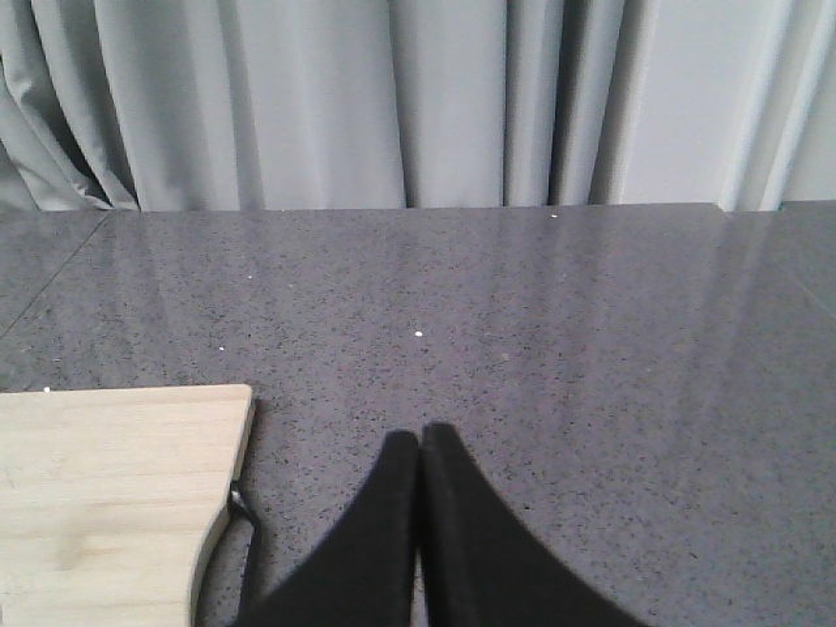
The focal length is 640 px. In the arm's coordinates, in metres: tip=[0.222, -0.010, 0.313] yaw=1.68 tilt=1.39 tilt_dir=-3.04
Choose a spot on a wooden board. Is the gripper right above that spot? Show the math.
Wooden board: at (118, 476)
Going straight down, the gripper lands: below the picture
Offset right in the picture ≈ -0.162 m
Offset up in the picture ≈ 0.177 m
Picture right, in the arm's axes = (cos(yaw), sin(yaw)) = (cos(1.68), sin(1.68)) = (-0.109, 0.994)
Picture up, in the arm's axes = (-sin(yaw), cos(yaw)) = (-0.994, -0.109)
Move = offset right × picture right + offset up × picture up = -0.162 × (-0.109, 0.994) + 0.177 × (-0.994, -0.109) = (-0.158, -0.180) m
New position = tip + move = (0.222, -0.010) + (-0.158, -0.180) = (0.064, -0.190) m
Distance to move = √((-0.158)² + (-0.180)²) = 0.240 m
Lined up (within 0.02 m)? 0.240 ≥ 0.02, so no
